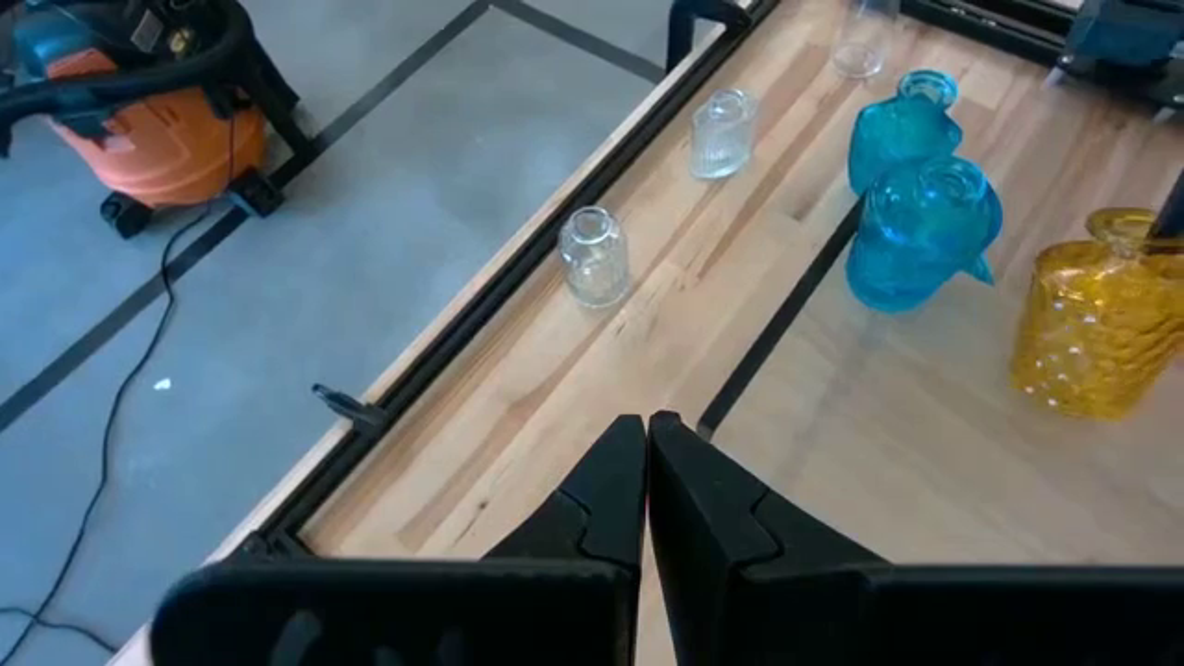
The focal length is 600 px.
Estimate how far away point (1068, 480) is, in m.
0.33
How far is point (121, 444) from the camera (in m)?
1.48
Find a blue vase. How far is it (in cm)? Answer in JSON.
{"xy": [907, 130], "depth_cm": 51.1}
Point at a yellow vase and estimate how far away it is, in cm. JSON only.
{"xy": [1099, 341], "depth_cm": 30.0}
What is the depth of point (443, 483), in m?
0.51
